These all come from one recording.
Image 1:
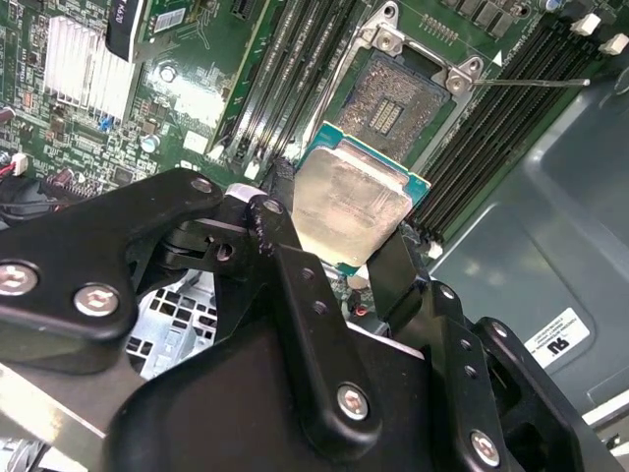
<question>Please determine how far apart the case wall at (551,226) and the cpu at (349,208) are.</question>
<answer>I get 13.0 cm.</answer>
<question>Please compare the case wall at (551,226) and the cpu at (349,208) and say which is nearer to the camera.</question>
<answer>That's the cpu.</answer>
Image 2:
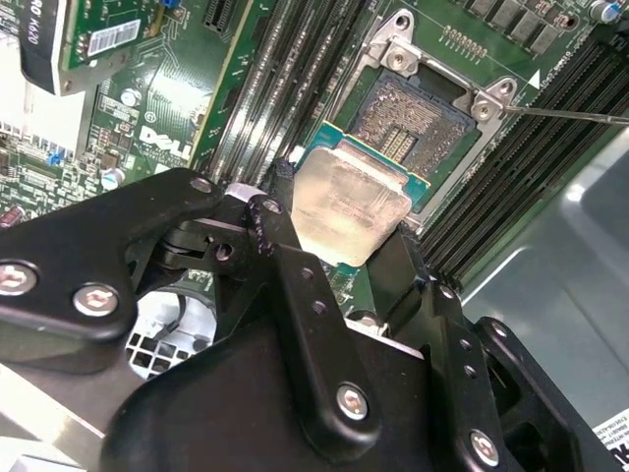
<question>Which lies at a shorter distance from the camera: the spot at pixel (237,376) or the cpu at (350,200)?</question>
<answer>The spot at pixel (237,376) is nearer the lens.</answer>
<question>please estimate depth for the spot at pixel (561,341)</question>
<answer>17.3 cm from the camera.</answer>
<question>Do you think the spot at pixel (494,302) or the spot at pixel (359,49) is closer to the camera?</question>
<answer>The spot at pixel (359,49) is in front.</answer>
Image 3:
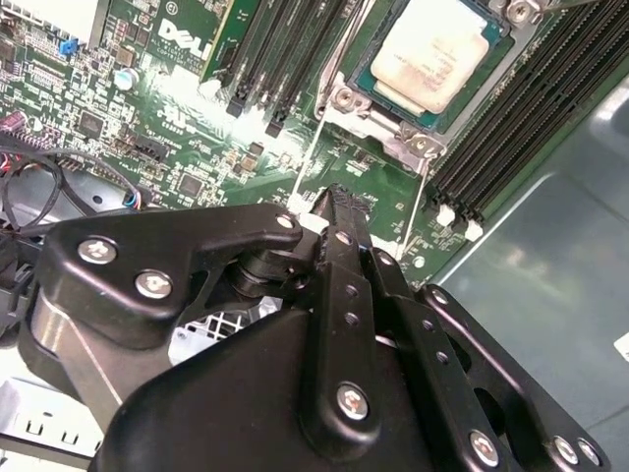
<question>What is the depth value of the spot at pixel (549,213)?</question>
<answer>About 19.6 cm from the camera.</answer>
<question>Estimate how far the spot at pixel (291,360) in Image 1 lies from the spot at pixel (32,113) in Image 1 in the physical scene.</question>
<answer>It comes to 25.0 cm.</answer>
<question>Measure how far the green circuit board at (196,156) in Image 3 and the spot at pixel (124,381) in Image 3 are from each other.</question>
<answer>About 16.7 cm.</answer>
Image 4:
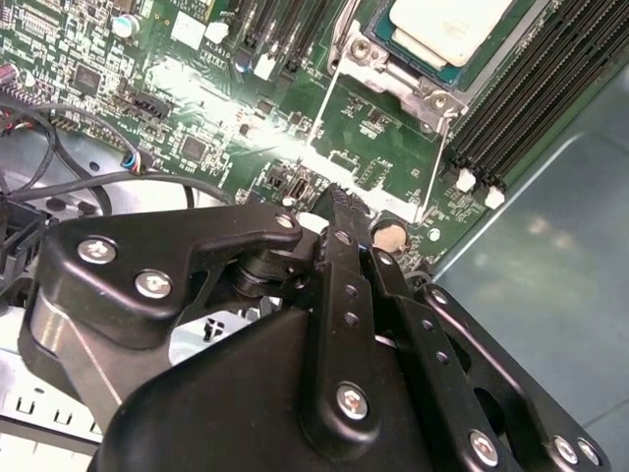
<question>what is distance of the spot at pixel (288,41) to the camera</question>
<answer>Close to 17.6 cm.</answer>
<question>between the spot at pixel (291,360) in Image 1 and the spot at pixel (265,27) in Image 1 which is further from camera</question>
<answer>It's the spot at pixel (265,27) in Image 1.</answer>
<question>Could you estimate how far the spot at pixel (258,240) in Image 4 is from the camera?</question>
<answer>It's 10.4 cm away.</answer>
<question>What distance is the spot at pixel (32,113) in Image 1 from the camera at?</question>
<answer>Around 23.2 cm.</answer>
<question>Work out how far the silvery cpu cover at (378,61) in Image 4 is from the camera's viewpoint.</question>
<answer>Maybe 17.9 cm.</answer>
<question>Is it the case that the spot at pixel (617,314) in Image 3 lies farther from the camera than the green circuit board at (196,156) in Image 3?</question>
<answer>no</answer>
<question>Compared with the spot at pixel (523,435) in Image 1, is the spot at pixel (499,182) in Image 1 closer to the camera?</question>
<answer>no</answer>
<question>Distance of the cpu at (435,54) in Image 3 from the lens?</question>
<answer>The camera is 17.5 cm from the cpu at (435,54) in Image 3.</answer>
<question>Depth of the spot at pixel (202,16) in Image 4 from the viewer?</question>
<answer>Close to 17.3 cm.</answer>
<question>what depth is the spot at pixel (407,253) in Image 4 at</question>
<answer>Approximately 24.3 cm.</answer>
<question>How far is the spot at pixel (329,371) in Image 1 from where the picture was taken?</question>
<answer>That's 6.5 cm.</answer>
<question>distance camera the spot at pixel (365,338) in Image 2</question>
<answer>Depth: 8.8 cm.</answer>
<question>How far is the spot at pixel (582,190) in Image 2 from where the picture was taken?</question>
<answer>Estimated at 19.5 cm.</answer>
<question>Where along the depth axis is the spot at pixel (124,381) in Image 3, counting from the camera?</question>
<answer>Close to 6.2 cm.</answer>
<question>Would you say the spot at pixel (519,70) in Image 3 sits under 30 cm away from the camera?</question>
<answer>yes</answer>
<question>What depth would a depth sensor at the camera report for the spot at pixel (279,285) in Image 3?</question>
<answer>11.3 cm.</answer>
